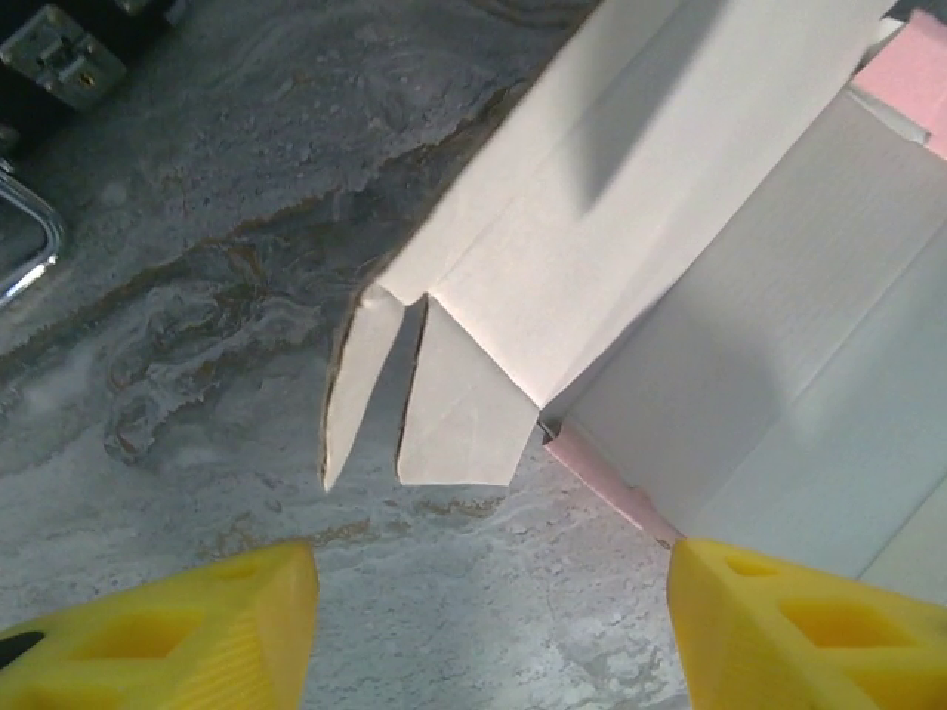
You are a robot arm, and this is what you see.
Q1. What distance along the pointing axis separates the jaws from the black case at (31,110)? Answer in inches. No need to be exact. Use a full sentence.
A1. The black case at (31,110) lies ahead of the gripper tips, along the gripper axis, by 6 in.

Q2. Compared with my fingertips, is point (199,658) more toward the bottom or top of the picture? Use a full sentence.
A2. Point (199,658) is nearer the bottom of the picture than the fingertips.

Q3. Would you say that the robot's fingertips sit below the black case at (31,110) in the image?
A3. Yep.

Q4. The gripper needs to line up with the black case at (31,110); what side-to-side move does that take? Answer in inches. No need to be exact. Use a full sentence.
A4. Laterally, the black case at (31,110) lies away from the gripper tips by 7 in to the left.

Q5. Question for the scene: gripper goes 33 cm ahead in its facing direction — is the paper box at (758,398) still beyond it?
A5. nope

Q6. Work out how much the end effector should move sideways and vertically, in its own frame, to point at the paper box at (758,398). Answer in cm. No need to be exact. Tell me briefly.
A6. It's 11 cm to the right and 4 cm down.

